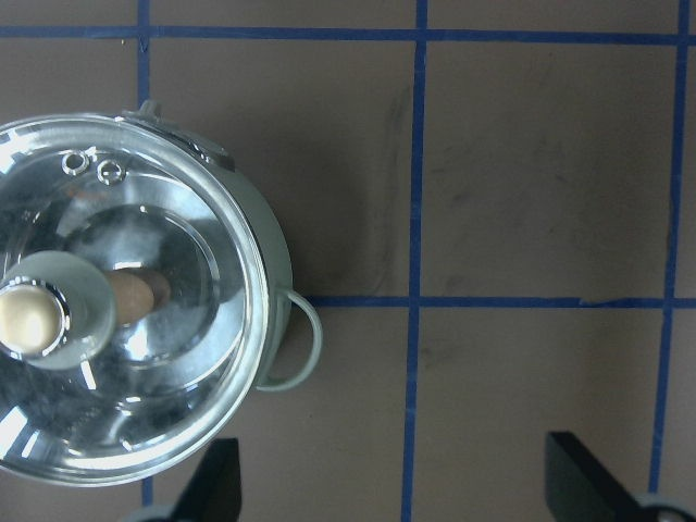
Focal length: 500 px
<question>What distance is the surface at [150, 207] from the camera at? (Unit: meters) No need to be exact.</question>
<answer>Looks like 0.39m.</answer>
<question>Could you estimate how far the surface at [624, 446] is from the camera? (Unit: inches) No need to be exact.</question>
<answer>About 19in.</answer>
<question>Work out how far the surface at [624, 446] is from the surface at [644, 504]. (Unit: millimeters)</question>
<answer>About 63mm, straight-line.</answer>
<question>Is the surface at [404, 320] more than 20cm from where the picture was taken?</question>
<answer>yes</answer>
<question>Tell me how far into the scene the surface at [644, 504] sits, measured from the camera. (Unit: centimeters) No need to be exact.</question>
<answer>It's roughly 48cm from the lens.</answer>
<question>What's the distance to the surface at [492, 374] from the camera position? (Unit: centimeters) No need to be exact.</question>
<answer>It's roughly 46cm from the lens.</answer>
